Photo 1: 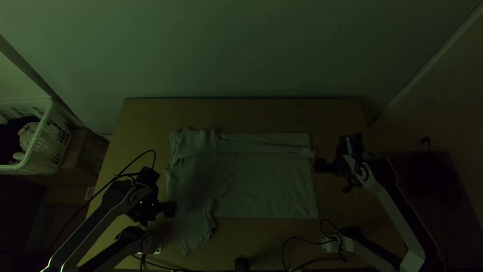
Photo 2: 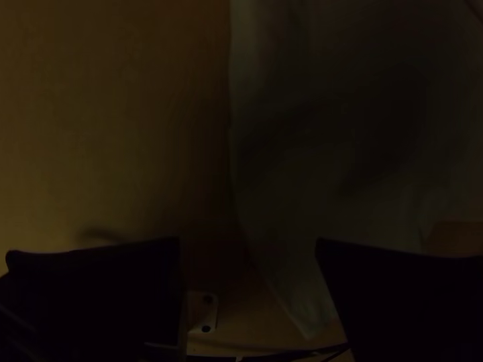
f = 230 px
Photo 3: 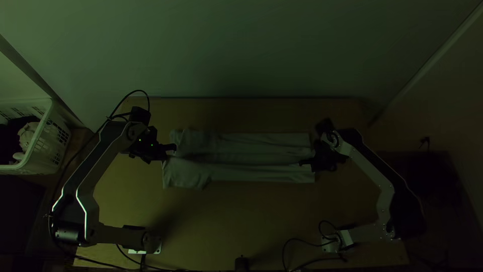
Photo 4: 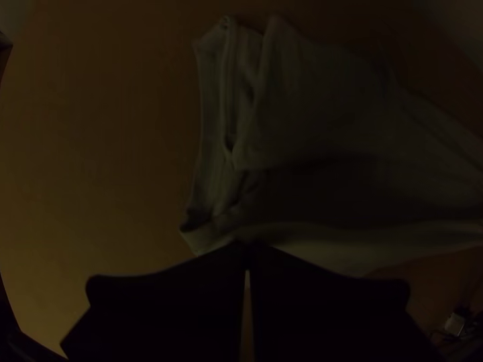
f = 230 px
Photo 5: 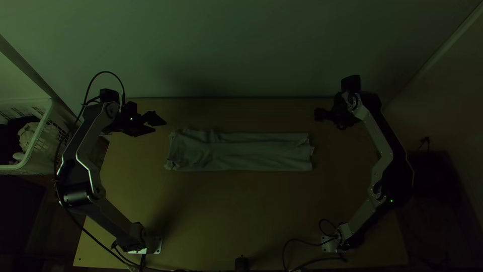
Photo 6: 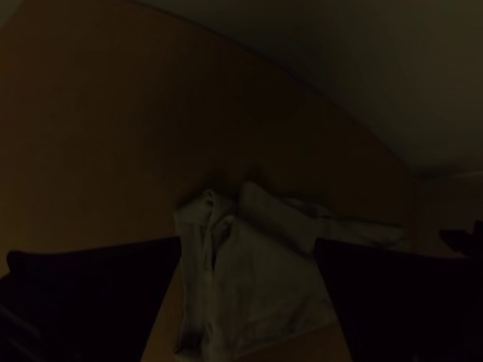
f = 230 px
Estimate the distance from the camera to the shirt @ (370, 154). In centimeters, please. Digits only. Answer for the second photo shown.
14.9
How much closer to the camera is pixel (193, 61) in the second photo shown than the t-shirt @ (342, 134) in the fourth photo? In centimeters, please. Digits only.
7.3
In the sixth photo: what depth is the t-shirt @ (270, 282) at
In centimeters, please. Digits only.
26.0
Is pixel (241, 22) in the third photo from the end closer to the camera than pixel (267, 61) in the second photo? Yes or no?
No
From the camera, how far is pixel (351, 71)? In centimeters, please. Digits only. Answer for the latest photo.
35.5
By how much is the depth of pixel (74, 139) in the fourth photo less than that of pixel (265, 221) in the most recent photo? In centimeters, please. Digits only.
7.9
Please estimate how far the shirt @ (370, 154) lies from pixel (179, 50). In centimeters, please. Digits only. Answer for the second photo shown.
14.6
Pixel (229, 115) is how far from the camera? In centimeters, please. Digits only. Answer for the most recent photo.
28.2
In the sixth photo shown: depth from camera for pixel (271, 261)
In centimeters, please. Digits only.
26.5
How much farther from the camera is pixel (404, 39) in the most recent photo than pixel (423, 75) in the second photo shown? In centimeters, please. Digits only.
10.4
